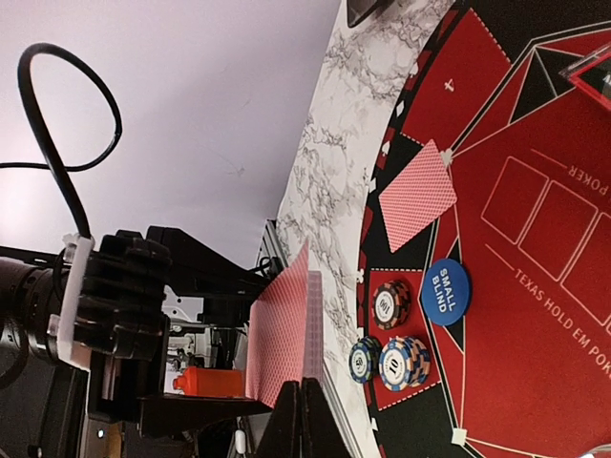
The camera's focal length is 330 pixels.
Input: closest to cam between the spot at pixel (380, 194) and the blue marker at (446, 291)?
Output: The blue marker at (446, 291).
Input: How far is the single card at (417, 196) from me, looking through this camera?
Output: 0.265m.
Input: Give the depth of the spot at pixel (267, 48) relative to the camera.
Output: 0.530m.
Input: what depth is the spot at pixel (268, 126) at
Output: 0.614m.
Input: Can you measure the spot at pixel (380, 194) to the spot at pixel (181, 172)?
Output: 0.450m.
